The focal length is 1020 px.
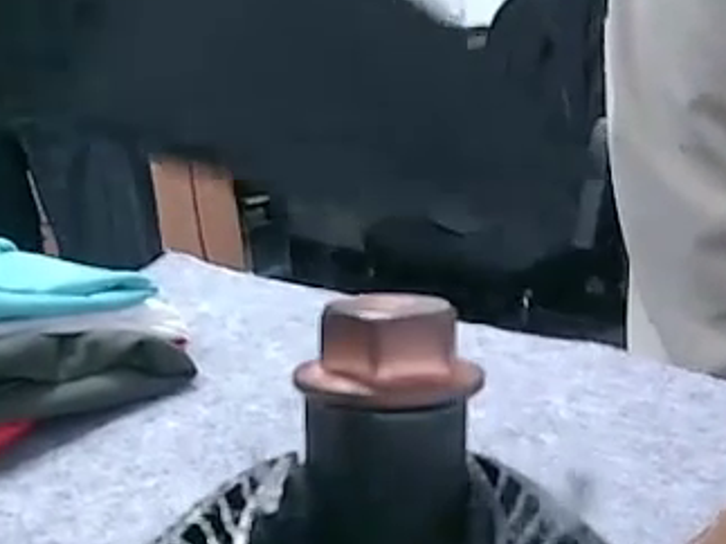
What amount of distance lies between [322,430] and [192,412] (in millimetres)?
427

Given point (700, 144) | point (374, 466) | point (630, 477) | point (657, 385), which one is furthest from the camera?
point (700, 144)

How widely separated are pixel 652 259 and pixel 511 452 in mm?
353

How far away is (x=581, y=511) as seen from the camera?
39.7 centimetres

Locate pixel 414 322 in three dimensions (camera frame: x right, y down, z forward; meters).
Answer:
(0.006, 0.006, 0.123)

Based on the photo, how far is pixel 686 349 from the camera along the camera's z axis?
75.8cm

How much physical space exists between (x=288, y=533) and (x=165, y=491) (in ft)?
1.15

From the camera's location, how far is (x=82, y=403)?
0.54 metres

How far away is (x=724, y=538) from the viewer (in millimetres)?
319

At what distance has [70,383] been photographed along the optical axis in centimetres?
53.4

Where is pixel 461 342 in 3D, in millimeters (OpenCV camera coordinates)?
(56, 40, 577)

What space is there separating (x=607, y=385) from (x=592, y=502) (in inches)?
4.38

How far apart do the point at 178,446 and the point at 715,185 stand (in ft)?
1.38

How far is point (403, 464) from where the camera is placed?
4.75 inches

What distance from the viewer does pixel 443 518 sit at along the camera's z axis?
0.12 metres

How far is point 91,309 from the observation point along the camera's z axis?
0.55 metres

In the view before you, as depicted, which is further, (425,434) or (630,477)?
(630,477)

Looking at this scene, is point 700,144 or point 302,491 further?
point 700,144

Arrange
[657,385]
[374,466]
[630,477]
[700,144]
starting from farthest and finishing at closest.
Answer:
[700,144] → [657,385] → [630,477] → [374,466]

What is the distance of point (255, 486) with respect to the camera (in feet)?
0.41

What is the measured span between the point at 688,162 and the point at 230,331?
0.34m

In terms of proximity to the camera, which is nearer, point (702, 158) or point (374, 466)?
point (374, 466)

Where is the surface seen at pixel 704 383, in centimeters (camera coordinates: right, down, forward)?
(16.9, 5.5, 49.1)
